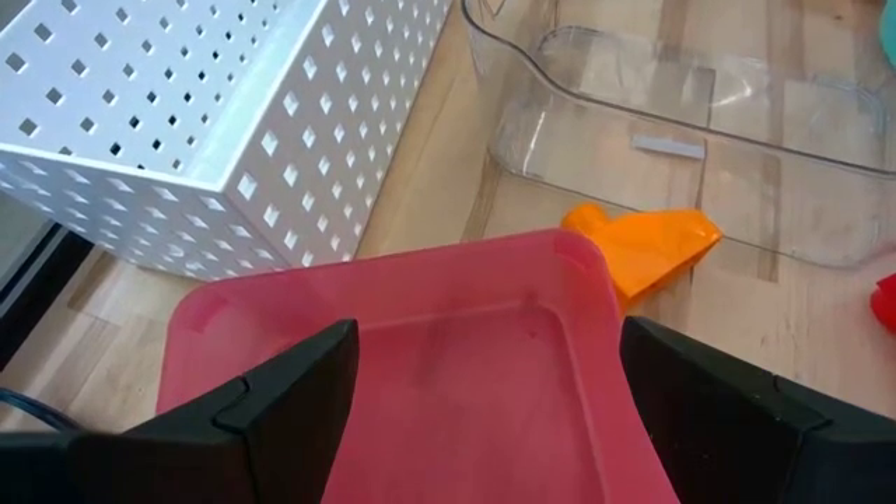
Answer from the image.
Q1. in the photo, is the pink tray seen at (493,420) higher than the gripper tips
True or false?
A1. False.

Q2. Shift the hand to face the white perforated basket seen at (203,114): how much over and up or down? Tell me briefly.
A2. Adjust 0.184 m left and 0.042 m up.

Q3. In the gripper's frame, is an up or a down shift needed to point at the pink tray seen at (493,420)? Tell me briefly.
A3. Go down.

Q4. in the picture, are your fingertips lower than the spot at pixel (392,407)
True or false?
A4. False.

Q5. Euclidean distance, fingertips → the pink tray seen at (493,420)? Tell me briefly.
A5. Something like 0.132 m.

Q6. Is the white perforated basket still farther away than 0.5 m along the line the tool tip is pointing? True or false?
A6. false

